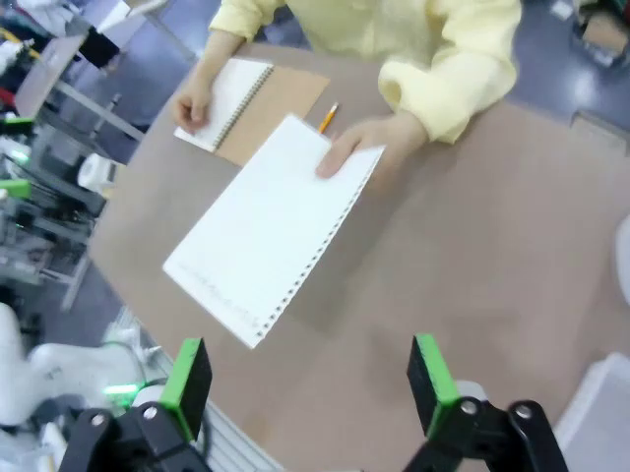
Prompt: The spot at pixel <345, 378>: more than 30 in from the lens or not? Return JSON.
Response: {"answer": false}

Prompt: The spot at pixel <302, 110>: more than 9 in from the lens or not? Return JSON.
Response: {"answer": true}

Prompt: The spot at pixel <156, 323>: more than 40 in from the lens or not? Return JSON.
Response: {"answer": false}

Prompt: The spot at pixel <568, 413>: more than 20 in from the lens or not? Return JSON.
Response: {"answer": false}

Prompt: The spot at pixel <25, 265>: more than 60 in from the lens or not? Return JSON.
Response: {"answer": true}

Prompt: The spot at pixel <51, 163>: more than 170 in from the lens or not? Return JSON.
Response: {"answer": false}

